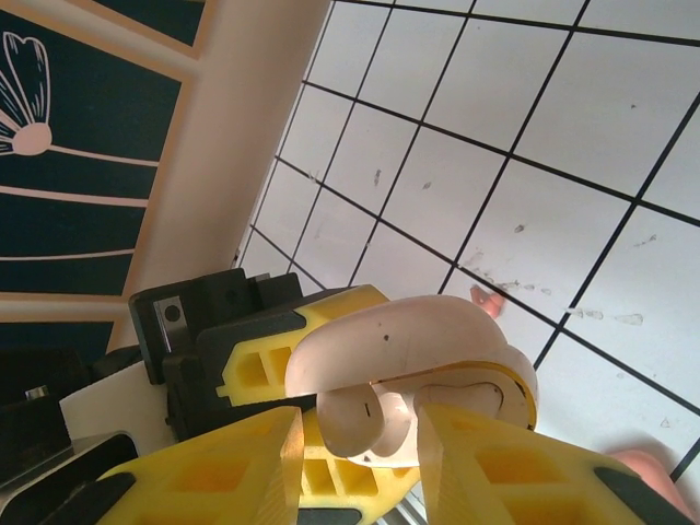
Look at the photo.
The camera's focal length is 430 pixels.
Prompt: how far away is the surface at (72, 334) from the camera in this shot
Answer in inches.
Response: 23.4 in

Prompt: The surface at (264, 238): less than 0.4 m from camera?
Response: No

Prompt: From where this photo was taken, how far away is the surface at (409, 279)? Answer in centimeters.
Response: 40.7 cm

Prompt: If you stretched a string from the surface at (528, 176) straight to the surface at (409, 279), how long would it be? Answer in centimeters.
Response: 13.7 cm

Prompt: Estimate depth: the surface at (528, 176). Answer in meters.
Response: 0.336 m

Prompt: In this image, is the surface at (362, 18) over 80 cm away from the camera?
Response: No

